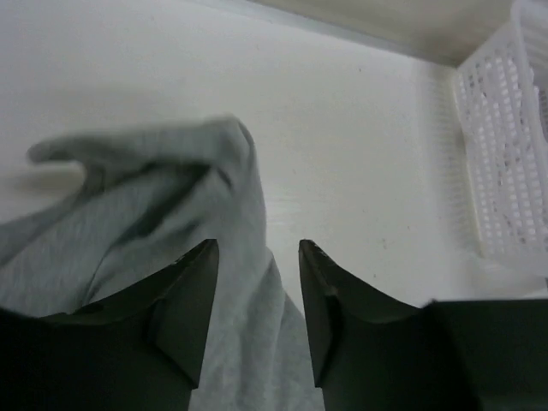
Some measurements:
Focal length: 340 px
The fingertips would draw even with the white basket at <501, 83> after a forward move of 300 mm.
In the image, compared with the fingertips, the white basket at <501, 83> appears higher.
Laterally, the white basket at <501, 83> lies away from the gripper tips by 295 mm to the right.
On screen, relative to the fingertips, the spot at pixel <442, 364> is lower.
